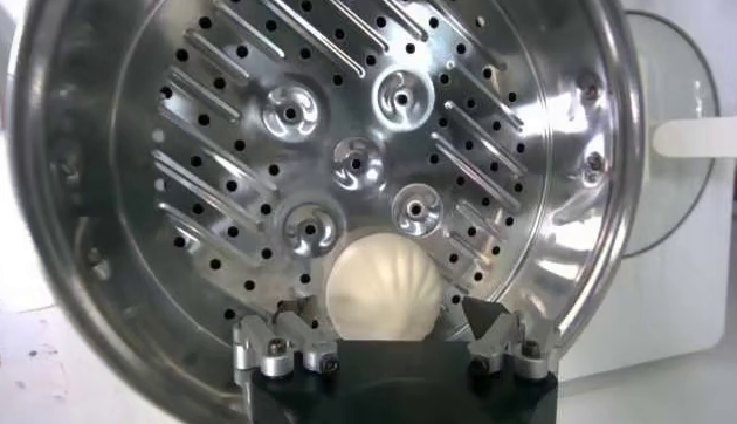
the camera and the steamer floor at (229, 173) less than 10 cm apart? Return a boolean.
false
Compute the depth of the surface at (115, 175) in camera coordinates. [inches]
8.5 in
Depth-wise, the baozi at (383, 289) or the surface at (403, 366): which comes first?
the surface at (403, 366)
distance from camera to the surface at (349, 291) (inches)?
9.3 in
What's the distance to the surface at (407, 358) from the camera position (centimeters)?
15.6 cm
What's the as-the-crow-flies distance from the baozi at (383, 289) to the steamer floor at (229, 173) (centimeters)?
11.7 cm
